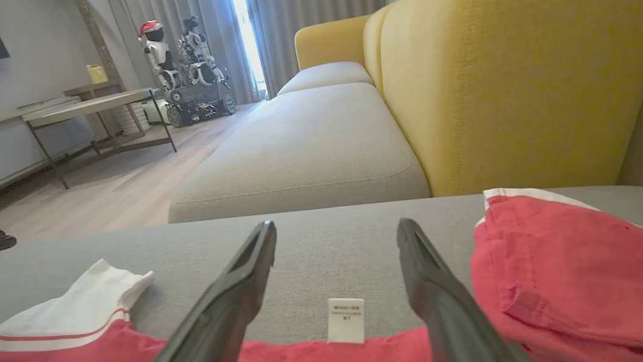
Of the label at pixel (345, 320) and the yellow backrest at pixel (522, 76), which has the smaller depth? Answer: the label
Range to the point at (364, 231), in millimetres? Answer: roughly 345 millimetres
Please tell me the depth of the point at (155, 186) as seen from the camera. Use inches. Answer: roughly 68.6 inches
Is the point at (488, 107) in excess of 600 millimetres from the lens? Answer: no
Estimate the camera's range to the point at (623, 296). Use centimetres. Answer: roughly 17.0 centimetres
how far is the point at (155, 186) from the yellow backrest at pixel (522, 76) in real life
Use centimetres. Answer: roughly 180.6 centimetres
